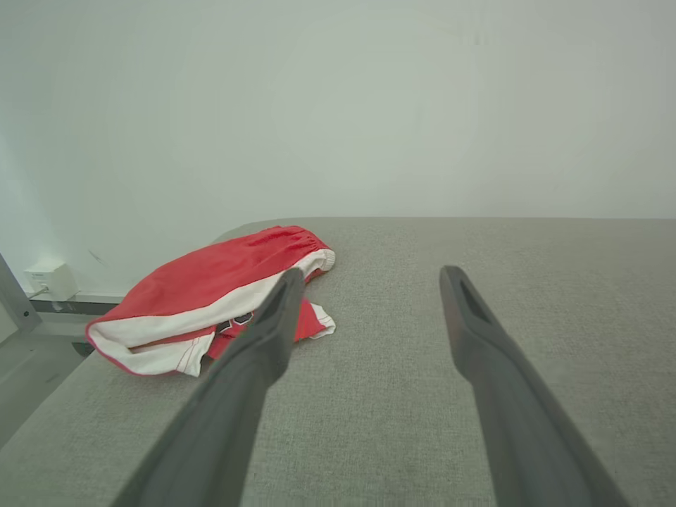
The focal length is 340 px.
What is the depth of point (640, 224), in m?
0.456
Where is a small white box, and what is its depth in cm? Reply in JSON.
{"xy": [48, 275], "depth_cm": 78.2}
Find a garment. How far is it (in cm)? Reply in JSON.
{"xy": [180, 315], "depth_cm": 27.2}
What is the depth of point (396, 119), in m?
0.605
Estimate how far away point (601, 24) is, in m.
0.513
